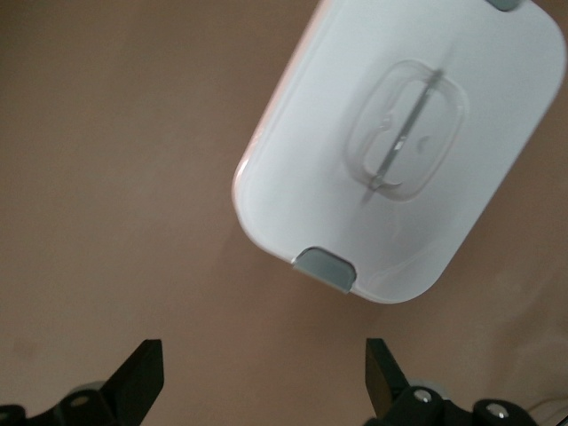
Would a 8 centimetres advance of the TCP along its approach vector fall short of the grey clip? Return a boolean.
True
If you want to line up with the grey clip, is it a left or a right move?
Right
